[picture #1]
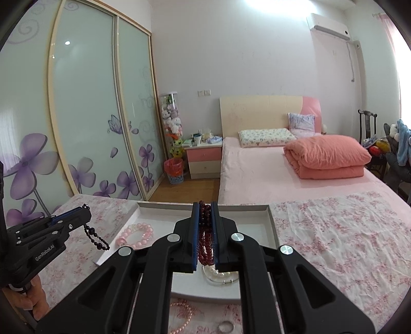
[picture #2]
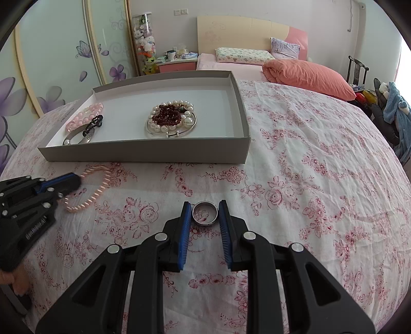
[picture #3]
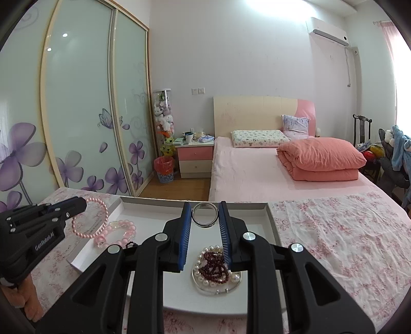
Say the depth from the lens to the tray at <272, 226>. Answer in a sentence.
In camera coordinates, the tray at <272, 226> has a depth of 0.24 m.
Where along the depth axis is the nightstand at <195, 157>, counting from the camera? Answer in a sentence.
The z-distance from the camera to the nightstand at <195, 157> is 1.94 m.
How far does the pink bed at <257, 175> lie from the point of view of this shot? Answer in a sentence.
From the lens, the pink bed at <257, 175> is about 1.12 m away.
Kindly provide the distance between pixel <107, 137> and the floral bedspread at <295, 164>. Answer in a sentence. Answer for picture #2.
The estimated distance from the floral bedspread at <295, 164> to pixel <107, 137> is 0.25 m.
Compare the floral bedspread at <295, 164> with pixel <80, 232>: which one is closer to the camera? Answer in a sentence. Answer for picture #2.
Between the floral bedspread at <295, 164> and pixel <80, 232>, the one that comes first in depth is pixel <80, 232>.
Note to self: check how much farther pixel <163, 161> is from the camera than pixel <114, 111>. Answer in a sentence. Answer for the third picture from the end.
Seen from the camera, pixel <163, 161> lies further off than pixel <114, 111> by about 1.05 m.
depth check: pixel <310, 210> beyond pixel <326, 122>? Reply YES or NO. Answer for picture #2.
NO
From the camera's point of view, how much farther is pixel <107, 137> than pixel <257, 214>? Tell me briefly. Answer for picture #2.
Depth-wise, pixel <107, 137> exceeds pixel <257, 214> by 0.07 m.
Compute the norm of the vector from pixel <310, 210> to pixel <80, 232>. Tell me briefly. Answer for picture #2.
The straight-line distance between pixel <310, 210> and pixel <80, 232> is 0.22 m.
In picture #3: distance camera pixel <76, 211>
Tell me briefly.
Pixel <76, 211> is at a depth of 0.13 m.
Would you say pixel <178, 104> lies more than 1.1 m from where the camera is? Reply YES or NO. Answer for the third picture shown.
YES
